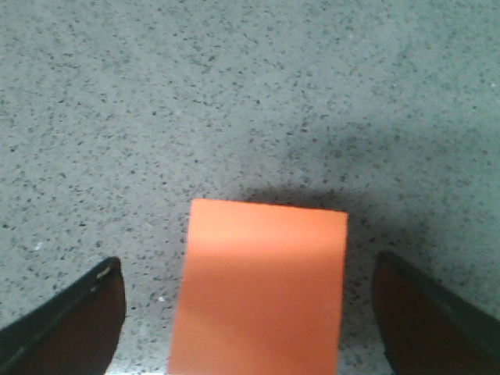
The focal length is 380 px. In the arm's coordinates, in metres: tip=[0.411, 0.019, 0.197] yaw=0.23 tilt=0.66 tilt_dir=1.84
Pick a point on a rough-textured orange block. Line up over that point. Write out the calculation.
Rough-textured orange block: pixel (259, 306)
Going straight down, the gripper lands at: (258, 286)
Gap right in the image ≈ 0.001 m
Gap up in the image ≈ -0.006 m
Image right, in the arm's axes = (cos(yaw), sin(yaw)) = (cos(0.23), sin(0.23)) = (0.974, 0.228)
Image up, in the arm's axes = (-sin(yaw), cos(yaw)) = (-0.228, 0.974)
Move = gap right × image right + gap up × image up = 0.001 × (0.974, 0.228) + (-0.006) × (-0.228, 0.974) = (0.002, -0.006) m
Target = tip + move = (0.411, 0.019) + (0.002, -0.006) = (0.413, 0.013) m
Length of the move = √(0.002² + (-0.006)²) = 0.006 m
Lined up before the move (within 0.02 m)? 0.006 < 0.02, so yes
